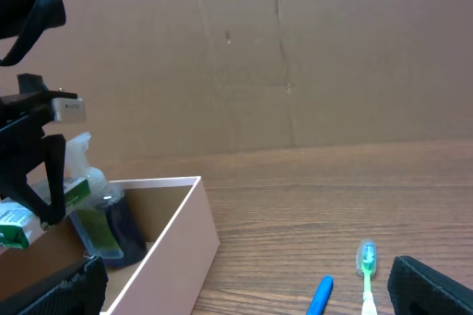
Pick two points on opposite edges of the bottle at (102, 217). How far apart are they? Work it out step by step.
Physical span ≈ 16.9 cm
Opposite edges: (70, 141), (122, 265)
Span in pixels = sqrt((122 - 70)^2 + (265 - 141)^2) = 134 px
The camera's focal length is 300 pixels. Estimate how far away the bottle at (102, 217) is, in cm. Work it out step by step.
Depth = focal length * physical span / span in pixels = 300 * 16.9 / 134 = 37.8 cm
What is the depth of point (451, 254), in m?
0.31
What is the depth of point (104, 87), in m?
0.68
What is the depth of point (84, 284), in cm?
8.6
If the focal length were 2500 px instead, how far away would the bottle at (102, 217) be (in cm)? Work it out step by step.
Depth = focal length * physical span / span in pixels = 2500 * 16.9 / 134 = 315.3 cm
